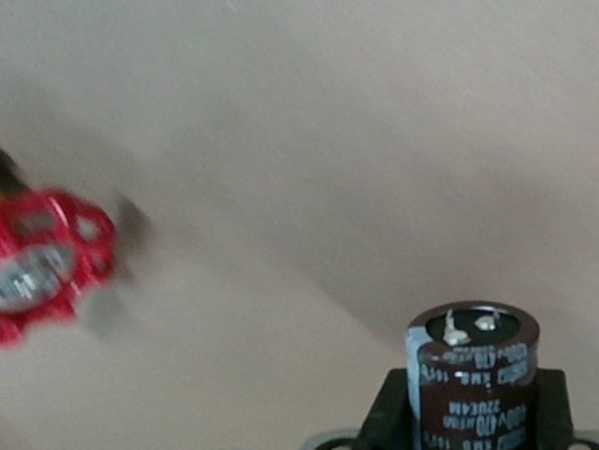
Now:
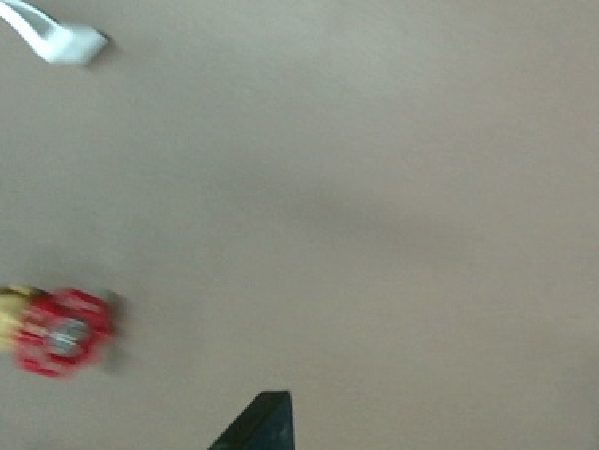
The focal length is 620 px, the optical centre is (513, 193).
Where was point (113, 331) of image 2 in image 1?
[114, 273]
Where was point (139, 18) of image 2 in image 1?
out of view
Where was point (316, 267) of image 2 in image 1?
[530, 310]
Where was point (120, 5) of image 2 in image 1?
out of view
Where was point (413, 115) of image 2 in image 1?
out of view
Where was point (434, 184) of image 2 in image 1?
out of view
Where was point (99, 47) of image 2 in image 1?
out of view
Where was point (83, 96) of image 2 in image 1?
out of view
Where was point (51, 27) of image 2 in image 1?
out of view
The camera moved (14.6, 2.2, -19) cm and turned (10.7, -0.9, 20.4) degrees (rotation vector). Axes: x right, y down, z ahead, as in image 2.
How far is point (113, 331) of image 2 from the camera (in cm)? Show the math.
Match in image 1: (114, 273)
Lens distortion: small
Without the rotation = (114, 273) rotated by (-10.7, 0.9, -20.4) degrees = (179, 534)
Shift in y = 534 - 331 = 203 px
Pixels from centre = 534 - 193 = 341 px
Depth = (focal length · move down - pixels from centre · move ahead) / shift = (620 · 2.2 - 341 · (-19)) / 203 = (1364 - (-6479)) / 203 = 7843 / 203 = 38.6 cm
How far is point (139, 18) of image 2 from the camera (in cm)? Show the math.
Match in image 1: out of view, so can't triangulate
Depth by eye ≈ 37.3 cm
